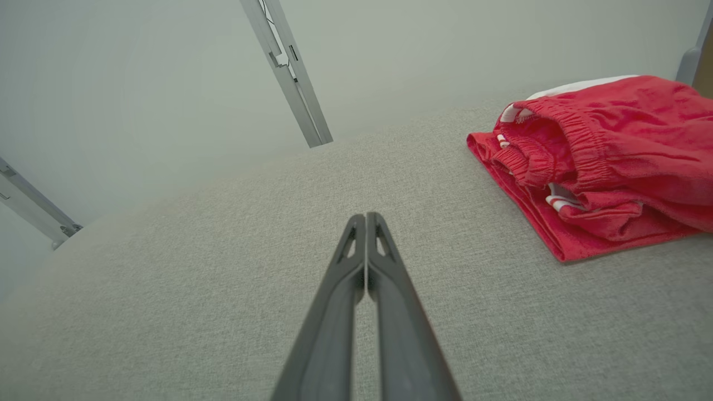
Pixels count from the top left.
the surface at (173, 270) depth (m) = 0.316
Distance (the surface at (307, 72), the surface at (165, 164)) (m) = 0.546
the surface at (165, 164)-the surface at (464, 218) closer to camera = surface at (464, 218)
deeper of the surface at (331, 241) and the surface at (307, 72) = surface at (307, 72)
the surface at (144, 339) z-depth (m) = 0.255
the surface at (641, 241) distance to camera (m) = 0.183
